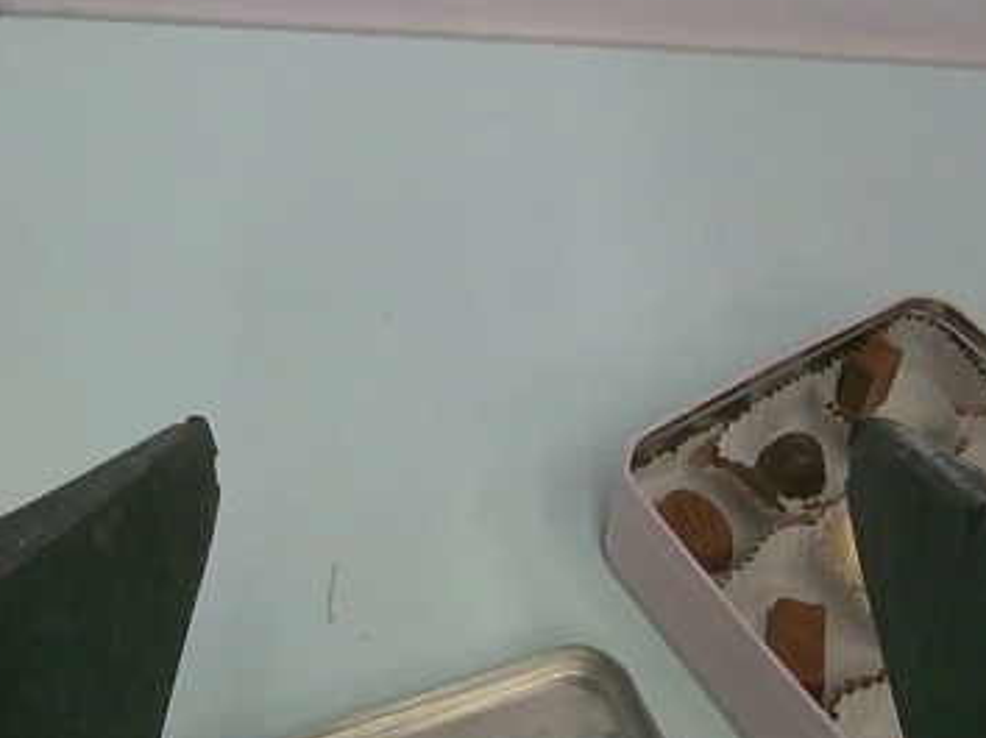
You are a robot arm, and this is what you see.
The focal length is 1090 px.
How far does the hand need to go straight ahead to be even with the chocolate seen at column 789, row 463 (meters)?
0.160 meters
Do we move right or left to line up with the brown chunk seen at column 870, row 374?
right
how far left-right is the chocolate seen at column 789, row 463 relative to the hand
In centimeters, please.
10.6 centimeters right
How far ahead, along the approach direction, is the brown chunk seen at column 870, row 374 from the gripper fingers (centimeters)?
19.4 centimeters
